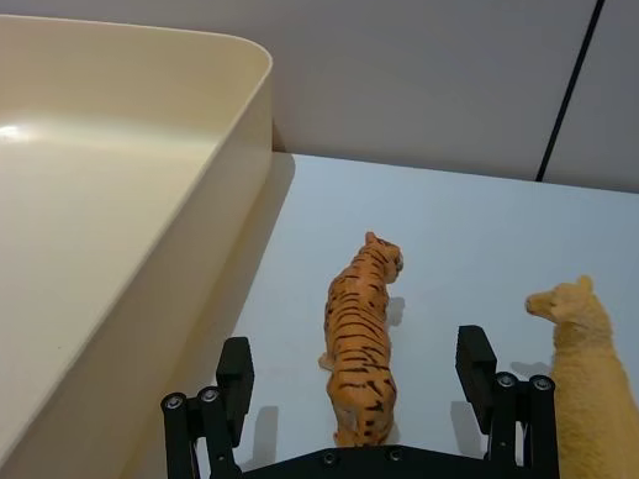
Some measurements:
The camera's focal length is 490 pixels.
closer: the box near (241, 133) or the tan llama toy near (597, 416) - The tan llama toy.
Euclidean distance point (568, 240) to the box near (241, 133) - 208 millimetres.
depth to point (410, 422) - 209 millimetres.
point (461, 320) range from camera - 249 millimetres.
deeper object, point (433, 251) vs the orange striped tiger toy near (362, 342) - Point (433, 251).
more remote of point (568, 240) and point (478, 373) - Point (568, 240).
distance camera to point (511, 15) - 275 millimetres.
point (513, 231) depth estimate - 300 millimetres.
